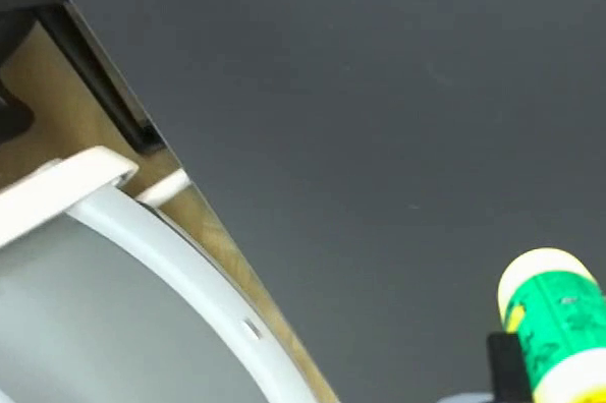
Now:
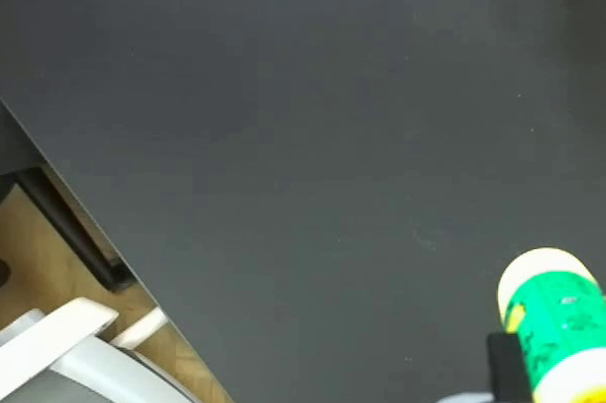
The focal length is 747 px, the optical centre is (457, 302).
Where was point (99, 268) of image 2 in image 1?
[127, 127]
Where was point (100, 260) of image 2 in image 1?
[129, 119]
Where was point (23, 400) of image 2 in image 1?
[39, 240]
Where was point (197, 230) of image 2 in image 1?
[201, 50]
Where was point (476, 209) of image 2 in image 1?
[501, 42]
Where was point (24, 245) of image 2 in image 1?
[52, 96]
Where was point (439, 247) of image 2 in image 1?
[458, 85]
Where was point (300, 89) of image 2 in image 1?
out of view
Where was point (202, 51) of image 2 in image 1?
out of view
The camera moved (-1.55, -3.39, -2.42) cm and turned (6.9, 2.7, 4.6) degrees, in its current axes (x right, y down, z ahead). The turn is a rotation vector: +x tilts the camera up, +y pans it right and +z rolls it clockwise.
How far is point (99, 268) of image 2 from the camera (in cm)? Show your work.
Match in image 1: (127, 127)
Lens distortion: small
With the camera's turn undone = (127, 127) rotated by (-6.9, -2.7, -4.6) degrees = (81, 245)
Shift in y = 245 - 268 = -23 px
Pixels from centre = 245 - 302 = -57 px
Depth = (focal length * move down - pixels from centre * move ahead) / shift = (747 * (-3.39) - (-57) * (-2.42)) / (-23) = (-2532.33 - 137.94) / (-23) = -2670.27 / (-23) = 116.1 cm
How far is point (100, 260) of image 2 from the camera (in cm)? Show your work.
Match in image 1: (129, 119)
Lens distortion: small
With the camera's turn undone = (129, 119) rotated by (-6.9, -2.7, -4.6) degrees = (83, 237)
Shift in y = 237 - 260 = -23 px
Pixels from centre = 237 - 302 = -65 px
Depth = (focal length * move down - pixels from centre * move ahead) / shift = (747 * (-3.39) - (-65) * (-2.42)) / (-23) = (-2532.33 - 157.3) / (-23) = -2689.63 / (-23) = 116.9 cm
